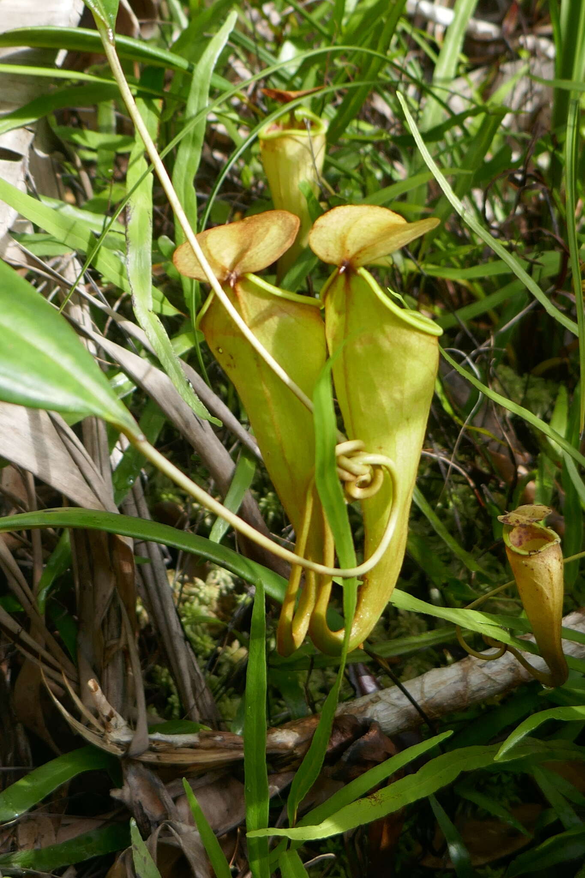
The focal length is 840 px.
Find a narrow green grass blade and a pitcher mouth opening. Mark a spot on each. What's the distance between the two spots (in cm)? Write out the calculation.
Narrow green grass blade: at (145, 258), depth: about 36.5 cm
Pitcher mouth opening: at (531, 538), depth: about 32.0 cm
Gap in the image plane: about 19.3 cm
Depth gap = 36.5 - 32.0 = 4.5 cm
Total distance = sqrt(gap in the image plane^2 + depth gap^2) = sqrt(19.3^2 + 4.5^2) = 19.8 cm
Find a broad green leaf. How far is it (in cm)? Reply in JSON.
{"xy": [392, 795], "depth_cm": 29.4}
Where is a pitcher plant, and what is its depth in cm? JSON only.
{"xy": [375, 388], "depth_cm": 30.2}
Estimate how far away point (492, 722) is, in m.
0.343
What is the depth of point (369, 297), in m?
0.300
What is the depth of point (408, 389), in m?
0.302
